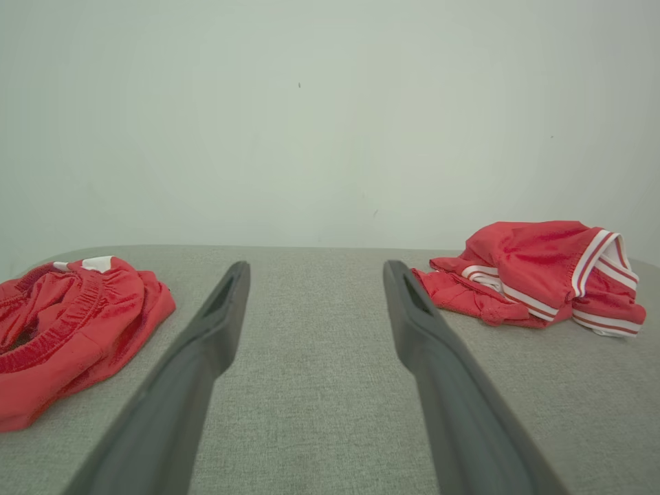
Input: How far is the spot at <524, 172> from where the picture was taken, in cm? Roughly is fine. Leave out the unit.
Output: 77
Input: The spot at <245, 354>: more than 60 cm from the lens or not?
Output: No.
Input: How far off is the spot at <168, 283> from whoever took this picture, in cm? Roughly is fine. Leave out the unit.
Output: 37
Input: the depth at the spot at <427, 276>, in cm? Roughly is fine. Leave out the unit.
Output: 41
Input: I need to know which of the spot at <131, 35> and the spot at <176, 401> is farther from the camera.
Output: spot at <131, 35>
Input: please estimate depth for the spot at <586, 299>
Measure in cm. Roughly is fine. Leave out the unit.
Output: 36
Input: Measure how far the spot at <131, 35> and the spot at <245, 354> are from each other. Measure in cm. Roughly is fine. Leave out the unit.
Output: 61
